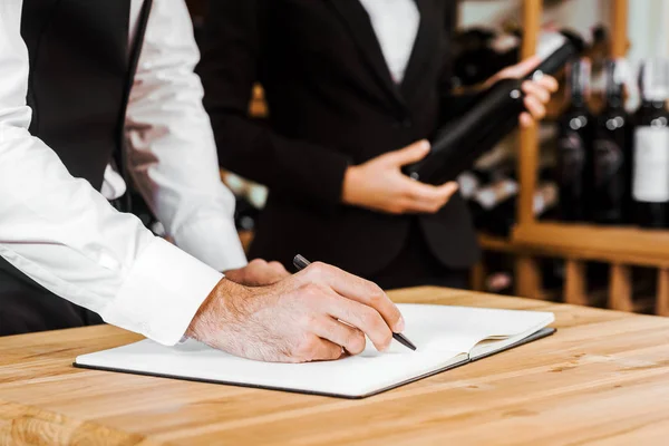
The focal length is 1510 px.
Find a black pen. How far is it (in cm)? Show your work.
Pixel: (395, 336)
Edge pixels: (294, 258), (415, 349)
Size in the image = √((415 - 294)² + (349 - 258)²) = 151 px
Physical size ≈ 13.8 cm
Distance from the camera = focal length × physical size / size in the image = 1510 × 13.8 / 151 = 138.0 cm
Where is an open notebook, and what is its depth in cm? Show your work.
Pixel: (342, 375)
Edge pixels: (75, 365), (553, 331)
Size in the image = √((553 - 75)² + (365 - 331)²) = 479 px
Physical size ≈ 41.2 cm
Distance from the camera = focal length × physical size / size in the image = 1510 × 41.2 / 479 = 129.9 cm
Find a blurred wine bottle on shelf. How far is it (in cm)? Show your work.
Pixel: (612, 152)
Edge pixels: (609, 223), (616, 60)
Size in the image = √((616 - 609)² + (223 - 60)²) = 163 px
Physical size ≈ 27.2 cm
Distance from the camera = focal length × physical size / size in the image = 1510 × 27.2 / 163 = 252.0 cm
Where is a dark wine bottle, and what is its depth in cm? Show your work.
Pixel: (483, 122)
Edge pixels: (418, 180), (570, 41)
Size in the image = √((570 - 418)² + (180 - 41)²) = 206 px
Physical size ≈ 28.1 cm
Distance from the camera = focal length × physical size / size in the image = 1510 × 28.1 / 206 = 206.0 cm
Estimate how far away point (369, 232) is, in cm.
211.5
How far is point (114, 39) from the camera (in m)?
1.548
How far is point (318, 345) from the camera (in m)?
1.288
